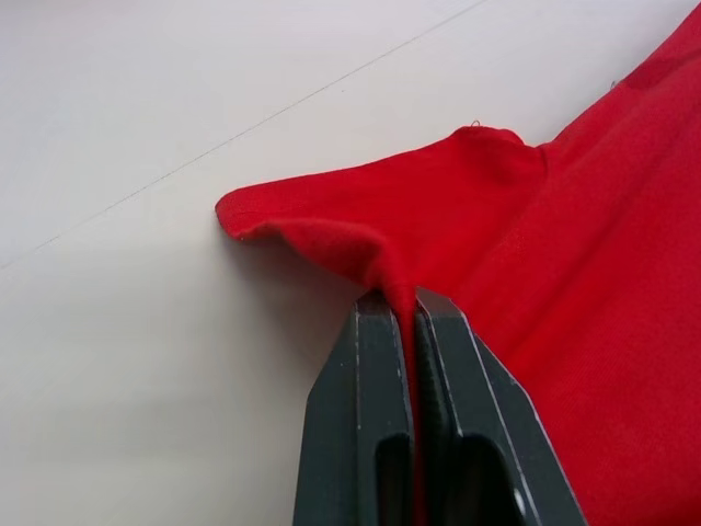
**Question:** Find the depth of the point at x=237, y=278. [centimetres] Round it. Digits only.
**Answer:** 14

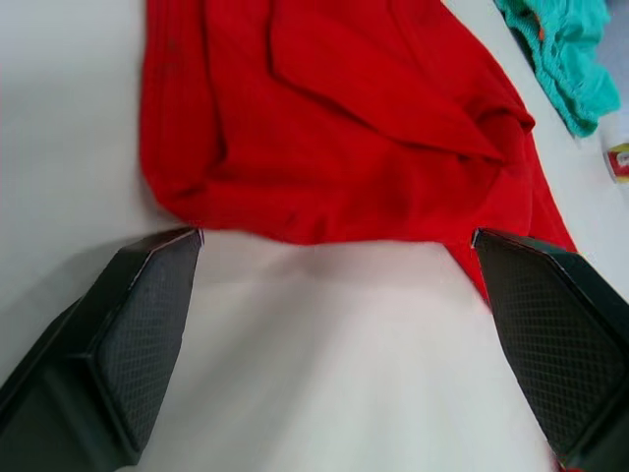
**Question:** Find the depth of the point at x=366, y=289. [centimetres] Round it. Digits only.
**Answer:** 14

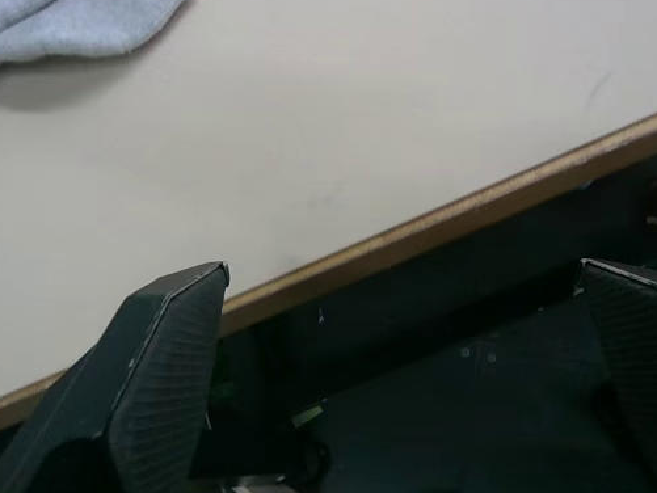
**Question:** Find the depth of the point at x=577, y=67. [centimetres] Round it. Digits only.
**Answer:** 14

